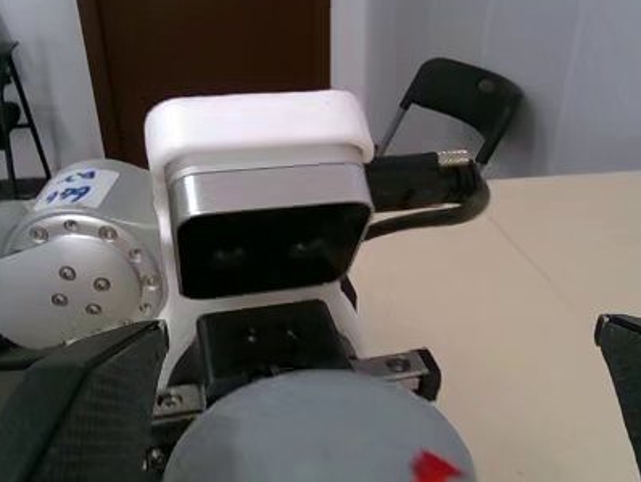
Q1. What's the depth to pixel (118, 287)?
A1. ~22.5 centimeters

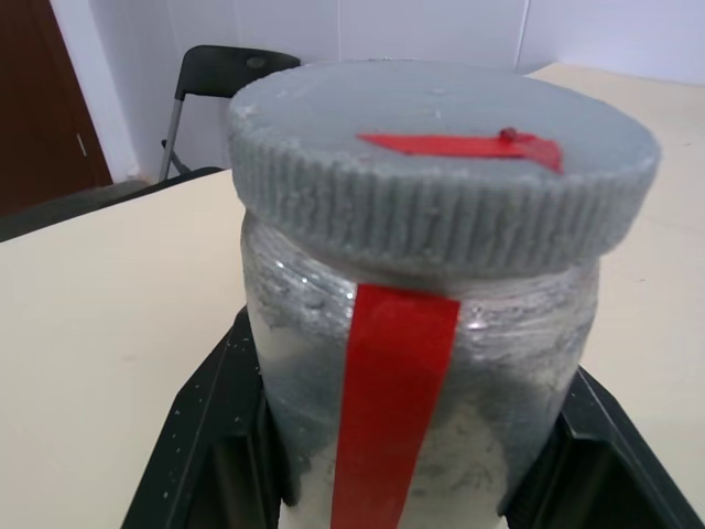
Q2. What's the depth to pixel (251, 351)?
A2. ~6.8 centimeters

